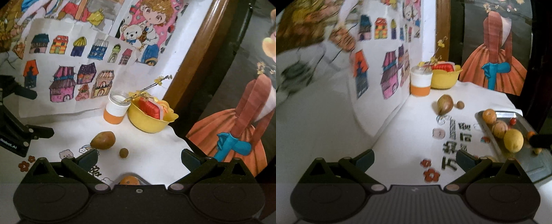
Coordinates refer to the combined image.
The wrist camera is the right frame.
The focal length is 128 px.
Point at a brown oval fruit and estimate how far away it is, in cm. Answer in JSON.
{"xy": [445, 104], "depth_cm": 37.6}
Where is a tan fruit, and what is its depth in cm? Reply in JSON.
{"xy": [499, 128], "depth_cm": 28.7}
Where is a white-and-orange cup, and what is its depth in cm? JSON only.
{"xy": [420, 83], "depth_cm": 46.0}
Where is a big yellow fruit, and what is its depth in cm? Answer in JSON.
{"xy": [513, 140], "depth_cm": 23.3}
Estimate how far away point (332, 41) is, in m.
0.116
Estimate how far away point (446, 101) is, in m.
0.379
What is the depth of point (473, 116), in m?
0.394
